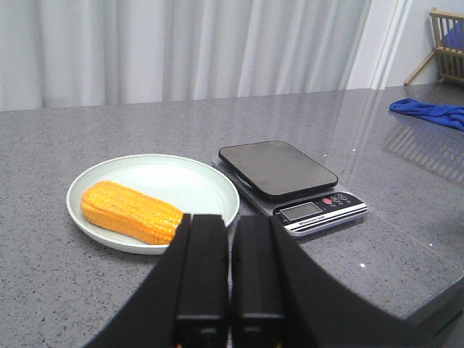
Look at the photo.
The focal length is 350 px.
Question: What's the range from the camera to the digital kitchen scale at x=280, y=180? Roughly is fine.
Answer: 48 cm.

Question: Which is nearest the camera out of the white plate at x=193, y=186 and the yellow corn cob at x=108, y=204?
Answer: The yellow corn cob.

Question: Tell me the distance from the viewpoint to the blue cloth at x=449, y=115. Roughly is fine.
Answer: 92 cm.

